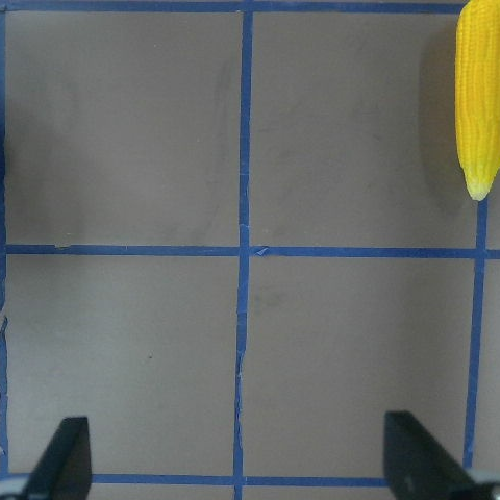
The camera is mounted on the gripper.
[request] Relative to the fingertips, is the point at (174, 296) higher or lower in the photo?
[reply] higher
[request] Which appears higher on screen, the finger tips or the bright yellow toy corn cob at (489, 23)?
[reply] the bright yellow toy corn cob at (489, 23)
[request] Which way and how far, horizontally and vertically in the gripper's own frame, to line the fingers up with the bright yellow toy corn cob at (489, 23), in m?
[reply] 0.244 meters to the right, then 0.227 meters up
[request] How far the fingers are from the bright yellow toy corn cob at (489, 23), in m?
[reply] 0.442 meters
